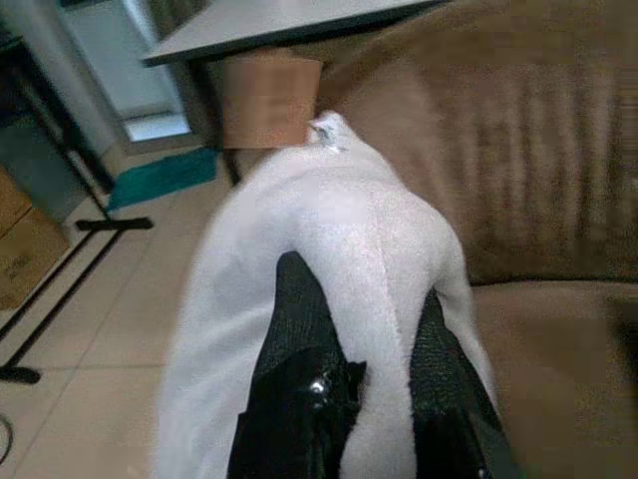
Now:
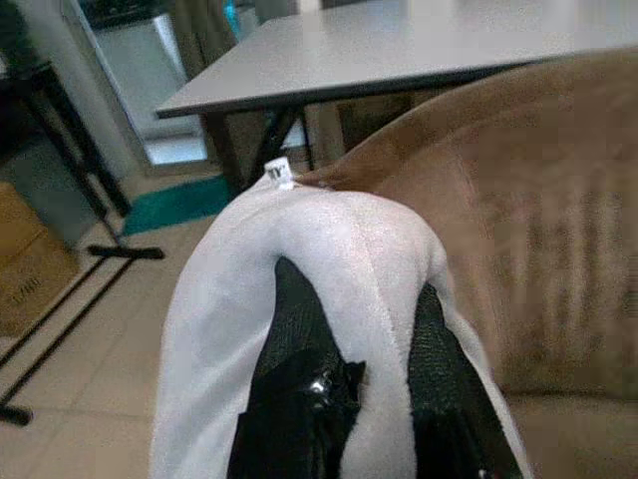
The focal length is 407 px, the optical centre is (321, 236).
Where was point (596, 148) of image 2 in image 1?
[526, 55]
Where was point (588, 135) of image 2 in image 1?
[520, 44]
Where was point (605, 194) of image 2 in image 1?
[535, 93]
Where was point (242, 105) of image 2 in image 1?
[223, 49]
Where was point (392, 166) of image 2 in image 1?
[358, 82]
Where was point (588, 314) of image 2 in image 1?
[528, 201]
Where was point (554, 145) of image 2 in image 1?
[493, 55]
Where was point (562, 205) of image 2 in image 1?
[501, 106]
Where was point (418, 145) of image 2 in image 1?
[379, 63]
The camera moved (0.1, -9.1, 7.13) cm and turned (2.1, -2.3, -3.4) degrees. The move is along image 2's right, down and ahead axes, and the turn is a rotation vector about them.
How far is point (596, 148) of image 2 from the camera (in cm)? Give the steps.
In image 1: (526, 55)
Lens distortion: small
Without the rotation = (526, 55) rotated by (-2.1, 2.3, 3.4) degrees = (554, 82)
Parallax in y = 82 - 148 = -66 px
Pixels from centre = 82 - 236 = -154 px
Depth = (focal length * move down - pixels from centre * move ahead) / parallax = (407 * (-9.1) - (-154) * 7.13) / (-66) = (-3703.7 - (-1098.02)) / (-66) = -2605.68 / (-66) = 39.5 cm
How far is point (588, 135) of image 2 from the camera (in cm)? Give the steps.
In image 1: (520, 44)
Lens distortion: small
Without the rotation = (520, 44) rotated by (-2.1, 2.3, 3.4) degrees = (548, 71)
Parallax in y = 71 - 135 = -64 px
Pixels from centre = 71 - 236 = -165 px
Depth = (focal length * move down - pixels from centre * move ahead) / parallax = (407 * (-9.1) - (-165) * 7.13) / (-64) = (-3703.7 - (-1176.45)) / (-64) = -2527.25 / (-64) = 39.5 cm
